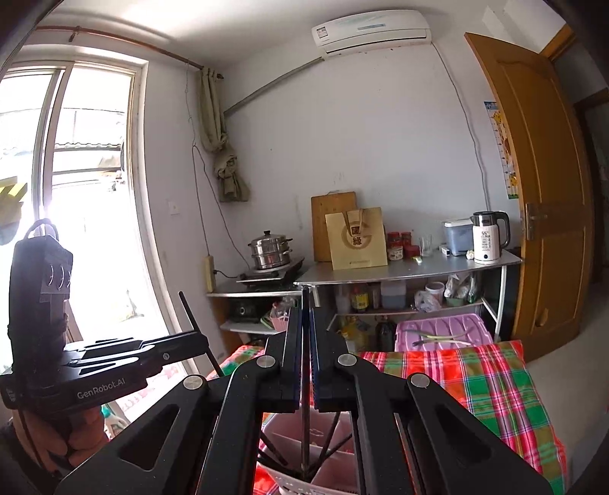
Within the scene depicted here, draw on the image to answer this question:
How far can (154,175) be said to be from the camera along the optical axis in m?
1.138

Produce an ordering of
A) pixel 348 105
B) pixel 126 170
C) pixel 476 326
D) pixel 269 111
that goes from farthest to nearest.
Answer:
pixel 269 111 > pixel 348 105 > pixel 126 170 > pixel 476 326

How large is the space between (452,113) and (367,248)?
1107 mm

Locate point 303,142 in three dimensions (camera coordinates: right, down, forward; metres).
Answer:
(0.004, -0.796, 1.513)

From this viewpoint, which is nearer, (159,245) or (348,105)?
(159,245)

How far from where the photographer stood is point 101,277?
2.282 metres

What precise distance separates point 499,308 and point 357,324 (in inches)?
37.29

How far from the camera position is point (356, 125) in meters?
1.359

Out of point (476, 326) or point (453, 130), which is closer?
point (476, 326)

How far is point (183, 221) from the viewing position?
1330 millimetres

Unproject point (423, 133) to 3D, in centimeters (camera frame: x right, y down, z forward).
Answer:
(77.2, -78.3, 121.0)

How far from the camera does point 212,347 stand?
1456 millimetres

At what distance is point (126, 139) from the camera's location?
1035mm

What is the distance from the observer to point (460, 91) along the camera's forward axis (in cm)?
100.7

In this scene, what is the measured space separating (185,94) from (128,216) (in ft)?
3.197

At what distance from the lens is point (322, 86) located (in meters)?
1.354

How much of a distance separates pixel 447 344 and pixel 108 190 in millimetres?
3851
